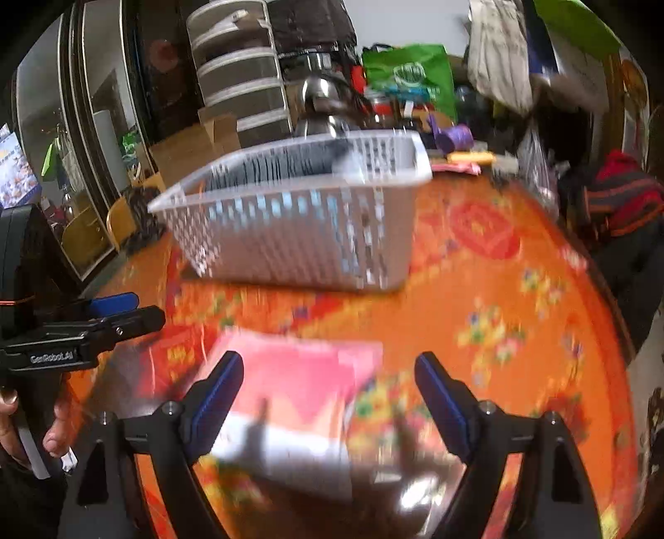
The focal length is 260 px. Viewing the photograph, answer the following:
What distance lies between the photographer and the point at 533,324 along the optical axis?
0.610 ft

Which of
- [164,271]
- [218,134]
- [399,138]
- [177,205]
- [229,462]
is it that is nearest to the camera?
[229,462]

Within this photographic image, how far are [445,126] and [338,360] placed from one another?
987 millimetres

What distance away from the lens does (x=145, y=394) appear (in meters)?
0.194

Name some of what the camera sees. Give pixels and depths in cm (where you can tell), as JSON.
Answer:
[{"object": "green bag", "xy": [411, 75], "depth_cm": 72.1}, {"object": "red striped garment", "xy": [627, 195]}]

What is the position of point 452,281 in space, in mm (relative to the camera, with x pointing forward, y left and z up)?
(246, -130, 3)

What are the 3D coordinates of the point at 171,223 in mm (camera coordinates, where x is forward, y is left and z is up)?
(237, 174, 67)

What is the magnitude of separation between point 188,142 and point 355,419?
612mm

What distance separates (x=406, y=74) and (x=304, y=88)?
67.8 cm

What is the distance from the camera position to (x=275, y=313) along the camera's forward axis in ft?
0.835

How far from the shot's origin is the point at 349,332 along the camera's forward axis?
223mm

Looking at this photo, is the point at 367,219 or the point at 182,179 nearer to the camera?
the point at 367,219

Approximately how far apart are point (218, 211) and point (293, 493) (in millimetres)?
230

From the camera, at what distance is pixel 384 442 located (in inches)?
5.78

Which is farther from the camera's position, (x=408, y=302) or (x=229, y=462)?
(x=408, y=302)

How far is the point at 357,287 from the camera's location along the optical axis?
0.797 ft

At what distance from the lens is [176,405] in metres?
0.070

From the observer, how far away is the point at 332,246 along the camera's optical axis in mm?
210
